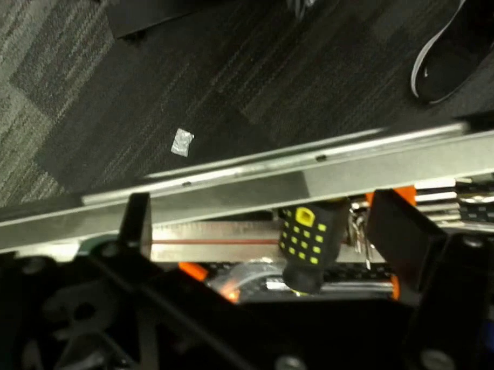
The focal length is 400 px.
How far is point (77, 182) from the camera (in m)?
1.162
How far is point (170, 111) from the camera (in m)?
1.067
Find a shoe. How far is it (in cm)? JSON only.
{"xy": [455, 50], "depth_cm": 89.1}
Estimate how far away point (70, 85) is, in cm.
111.6
